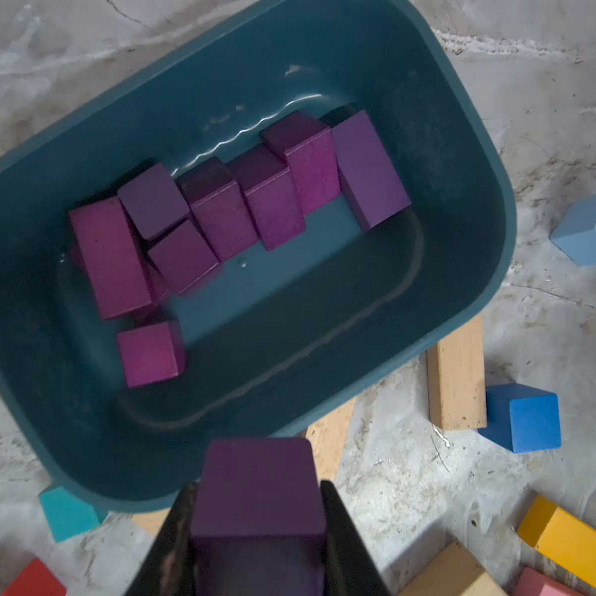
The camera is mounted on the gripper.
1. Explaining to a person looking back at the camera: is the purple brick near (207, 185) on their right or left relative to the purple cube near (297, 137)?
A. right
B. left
A.
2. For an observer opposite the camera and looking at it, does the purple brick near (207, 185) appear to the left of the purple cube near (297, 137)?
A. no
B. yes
A.
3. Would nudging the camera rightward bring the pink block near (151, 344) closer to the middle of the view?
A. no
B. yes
A.
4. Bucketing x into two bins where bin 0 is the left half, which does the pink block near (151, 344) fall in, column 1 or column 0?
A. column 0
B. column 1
A.
